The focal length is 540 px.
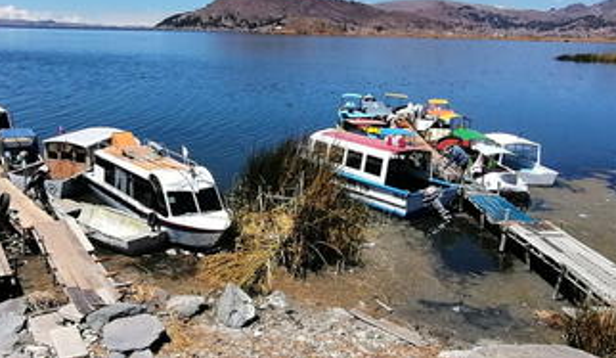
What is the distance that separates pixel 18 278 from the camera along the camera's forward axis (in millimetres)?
15134

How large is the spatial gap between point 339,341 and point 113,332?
5317mm

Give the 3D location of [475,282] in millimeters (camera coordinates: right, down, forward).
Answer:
(5373, 3361, 19530)

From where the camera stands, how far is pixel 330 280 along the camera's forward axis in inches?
708

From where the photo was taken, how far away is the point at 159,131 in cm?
3951

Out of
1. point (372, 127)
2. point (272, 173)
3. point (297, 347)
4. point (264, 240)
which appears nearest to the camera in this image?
point (297, 347)

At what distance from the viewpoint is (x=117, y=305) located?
13367 mm

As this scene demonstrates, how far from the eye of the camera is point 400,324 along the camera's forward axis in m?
15.8

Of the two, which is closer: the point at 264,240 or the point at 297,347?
the point at 297,347

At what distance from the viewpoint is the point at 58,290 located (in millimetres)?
15076

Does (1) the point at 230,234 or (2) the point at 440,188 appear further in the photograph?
(2) the point at 440,188

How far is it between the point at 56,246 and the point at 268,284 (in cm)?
714

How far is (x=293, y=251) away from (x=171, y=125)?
26.5m

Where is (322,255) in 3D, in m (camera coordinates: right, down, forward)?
(0.34, 2.52, 18.70)

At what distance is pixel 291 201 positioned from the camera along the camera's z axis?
2020cm

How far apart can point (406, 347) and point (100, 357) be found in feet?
23.4

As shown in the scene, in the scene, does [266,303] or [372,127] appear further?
[372,127]

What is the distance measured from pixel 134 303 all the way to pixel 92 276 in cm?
211

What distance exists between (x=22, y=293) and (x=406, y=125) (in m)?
29.4

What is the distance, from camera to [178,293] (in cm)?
1620

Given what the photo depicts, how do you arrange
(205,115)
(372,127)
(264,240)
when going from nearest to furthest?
(264,240)
(372,127)
(205,115)

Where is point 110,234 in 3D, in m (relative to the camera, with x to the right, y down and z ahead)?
(-7.10, 1.99, 18.62)

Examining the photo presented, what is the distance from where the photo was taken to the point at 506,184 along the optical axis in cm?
2726
